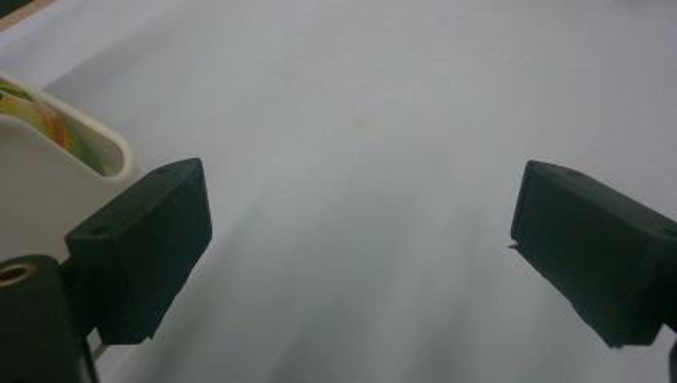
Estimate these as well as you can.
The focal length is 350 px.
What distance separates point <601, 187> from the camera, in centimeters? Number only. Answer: 7.7
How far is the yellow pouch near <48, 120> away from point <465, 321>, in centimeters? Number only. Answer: 17.1
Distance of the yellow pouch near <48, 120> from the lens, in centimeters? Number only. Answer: 13.1
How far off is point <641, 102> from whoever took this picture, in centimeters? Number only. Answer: 16.6
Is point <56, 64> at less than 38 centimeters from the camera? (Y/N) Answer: Y
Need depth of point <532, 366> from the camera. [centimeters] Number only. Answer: 11.0
